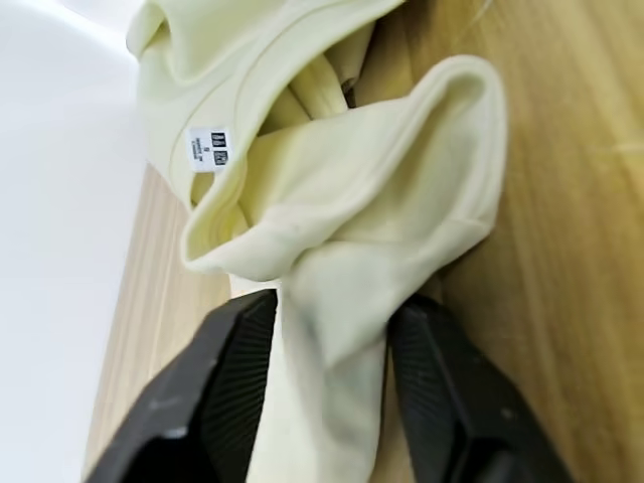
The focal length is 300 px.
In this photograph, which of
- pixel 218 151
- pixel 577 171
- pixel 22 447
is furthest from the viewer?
pixel 22 447

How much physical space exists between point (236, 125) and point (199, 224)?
4.2 centimetres

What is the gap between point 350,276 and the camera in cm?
8.4

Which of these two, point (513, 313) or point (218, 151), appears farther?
point (218, 151)

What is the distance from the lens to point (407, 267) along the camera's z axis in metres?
0.079

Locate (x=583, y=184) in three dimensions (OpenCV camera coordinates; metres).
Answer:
(0.060, -0.018, 0.071)

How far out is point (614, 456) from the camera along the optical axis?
0.200ft

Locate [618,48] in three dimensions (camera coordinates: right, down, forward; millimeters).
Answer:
(70, -51, 71)

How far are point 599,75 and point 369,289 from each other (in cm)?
7.6

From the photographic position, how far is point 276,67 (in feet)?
0.358

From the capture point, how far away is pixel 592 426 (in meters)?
0.064

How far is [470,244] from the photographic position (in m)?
0.078

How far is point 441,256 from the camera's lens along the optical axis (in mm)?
79

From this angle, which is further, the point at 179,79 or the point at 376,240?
the point at 179,79

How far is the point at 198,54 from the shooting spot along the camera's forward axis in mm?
132

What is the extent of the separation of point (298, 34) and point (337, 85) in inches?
0.81

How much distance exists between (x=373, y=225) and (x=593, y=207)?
0.165ft

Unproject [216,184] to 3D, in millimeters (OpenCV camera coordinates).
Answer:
(-43, -30, 118)

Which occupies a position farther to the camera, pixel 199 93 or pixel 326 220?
pixel 199 93

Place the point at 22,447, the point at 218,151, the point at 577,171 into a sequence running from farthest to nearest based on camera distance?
the point at 22,447 → the point at 218,151 → the point at 577,171

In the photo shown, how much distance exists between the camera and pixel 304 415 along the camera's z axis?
0.328ft

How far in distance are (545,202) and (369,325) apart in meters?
0.053

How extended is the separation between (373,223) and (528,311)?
0.044 meters
